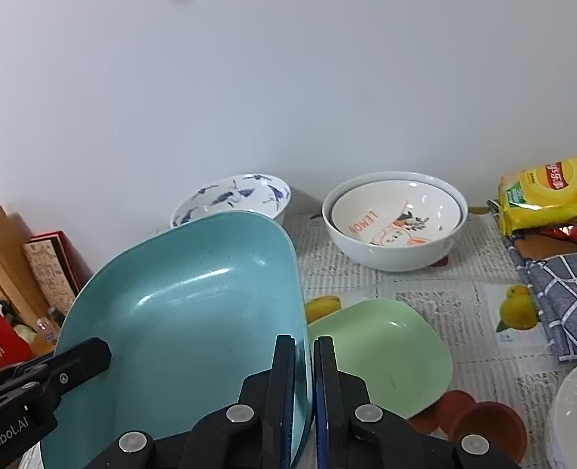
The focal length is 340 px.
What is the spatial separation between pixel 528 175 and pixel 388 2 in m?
0.318

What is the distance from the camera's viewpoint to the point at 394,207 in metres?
0.511

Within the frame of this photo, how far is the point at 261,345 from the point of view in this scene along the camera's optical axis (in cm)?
13.8

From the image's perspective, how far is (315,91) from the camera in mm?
480

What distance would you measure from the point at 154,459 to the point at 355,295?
35.9cm

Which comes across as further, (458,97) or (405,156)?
(405,156)

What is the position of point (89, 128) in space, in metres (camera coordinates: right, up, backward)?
(-0.383, 0.210, -0.561)

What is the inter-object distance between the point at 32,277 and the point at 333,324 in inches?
33.07

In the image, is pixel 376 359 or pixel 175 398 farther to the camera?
pixel 376 359

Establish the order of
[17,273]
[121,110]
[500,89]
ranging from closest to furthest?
[500,89] < [121,110] < [17,273]

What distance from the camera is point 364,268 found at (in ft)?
1.475

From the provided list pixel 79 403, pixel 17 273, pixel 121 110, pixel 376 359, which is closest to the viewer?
pixel 79 403

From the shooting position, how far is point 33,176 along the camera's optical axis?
637mm

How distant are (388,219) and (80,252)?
27.73 inches

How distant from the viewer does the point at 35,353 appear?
2.161 feet

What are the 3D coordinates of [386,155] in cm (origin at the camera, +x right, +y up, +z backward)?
(15.2, 12.6, -51.7)

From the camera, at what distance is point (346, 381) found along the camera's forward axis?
3.49 inches

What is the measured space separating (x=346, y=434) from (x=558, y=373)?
335mm

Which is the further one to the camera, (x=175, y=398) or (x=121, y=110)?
(x=121, y=110)

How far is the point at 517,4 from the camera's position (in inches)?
13.22

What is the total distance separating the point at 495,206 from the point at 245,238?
47.7cm

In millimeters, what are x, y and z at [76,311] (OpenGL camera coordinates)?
(-121, -41, -164)

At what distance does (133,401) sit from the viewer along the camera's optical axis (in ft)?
0.479
